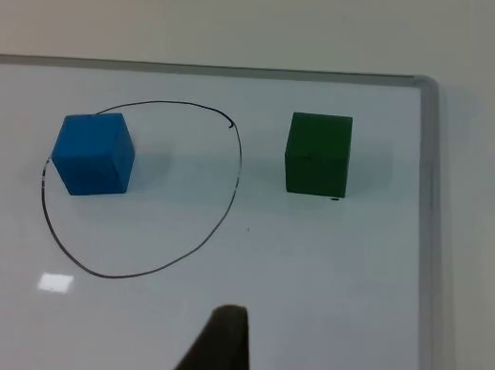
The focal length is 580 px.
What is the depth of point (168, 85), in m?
0.606
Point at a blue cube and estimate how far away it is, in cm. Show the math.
Location: (95, 155)
Edges: (91, 114), (94, 194)
Size in the image = √((94 − 91)² + (194 − 114)²) = 80 px
Actual size ≈ 6.8 cm
Depth = focal length × actual size ÷ size in the image = 580 × 6.8 ÷ 80 = 49.3 cm
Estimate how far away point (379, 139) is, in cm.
52.9
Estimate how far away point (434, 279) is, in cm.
42.9
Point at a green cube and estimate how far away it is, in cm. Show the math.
Location: (318, 155)
Edges: (313, 195), (321, 115)
Size in the image = √((321 − 313)² + (195 − 115)²) = 80 px
Actual size ≈ 6.6 cm
Depth = focal length × actual size ÷ size in the image = 580 × 6.6 ÷ 80 = 47.9 cm
